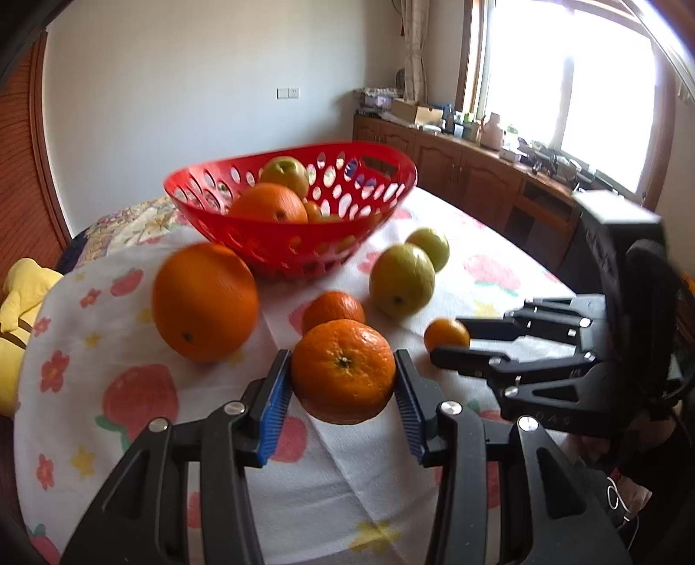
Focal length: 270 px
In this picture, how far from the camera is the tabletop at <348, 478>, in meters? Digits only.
0.124

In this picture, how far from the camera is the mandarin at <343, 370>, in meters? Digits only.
0.096

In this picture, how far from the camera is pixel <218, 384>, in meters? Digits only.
0.164

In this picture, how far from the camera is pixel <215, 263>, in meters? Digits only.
0.149

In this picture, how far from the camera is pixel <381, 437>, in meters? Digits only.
0.146

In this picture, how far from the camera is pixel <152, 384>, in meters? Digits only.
0.153

